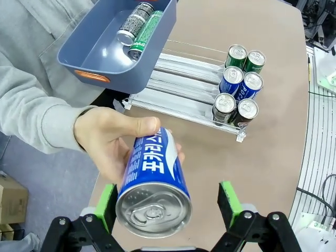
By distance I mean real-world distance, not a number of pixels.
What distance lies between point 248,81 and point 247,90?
2.3 cm

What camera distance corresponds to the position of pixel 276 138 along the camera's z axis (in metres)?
0.52

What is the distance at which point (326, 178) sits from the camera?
1.853ft

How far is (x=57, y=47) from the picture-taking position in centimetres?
38.2

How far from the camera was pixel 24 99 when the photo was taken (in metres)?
0.27

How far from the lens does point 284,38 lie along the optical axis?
613 millimetres

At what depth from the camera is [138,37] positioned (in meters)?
0.35

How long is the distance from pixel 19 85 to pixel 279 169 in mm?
709

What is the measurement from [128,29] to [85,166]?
1.38 metres

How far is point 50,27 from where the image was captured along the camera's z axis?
1.110 feet

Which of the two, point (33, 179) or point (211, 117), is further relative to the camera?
point (33, 179)

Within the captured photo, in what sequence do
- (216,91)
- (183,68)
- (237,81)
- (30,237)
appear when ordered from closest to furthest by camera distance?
1. (237,81)
2. (216,91)
3. (183,68)
4. (30,237)

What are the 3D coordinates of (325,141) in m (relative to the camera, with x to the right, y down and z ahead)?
(0.672, 0.059, 0.607)

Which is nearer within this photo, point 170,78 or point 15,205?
point 170,78

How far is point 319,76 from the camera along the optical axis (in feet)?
2.22

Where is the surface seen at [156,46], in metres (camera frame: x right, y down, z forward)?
(-0.023, -0.158, 0.344)

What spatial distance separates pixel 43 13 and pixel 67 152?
1455 mm

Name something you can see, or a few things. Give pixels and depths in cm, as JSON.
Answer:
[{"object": "blue beverage can", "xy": [154, 184], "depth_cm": 12.3}]
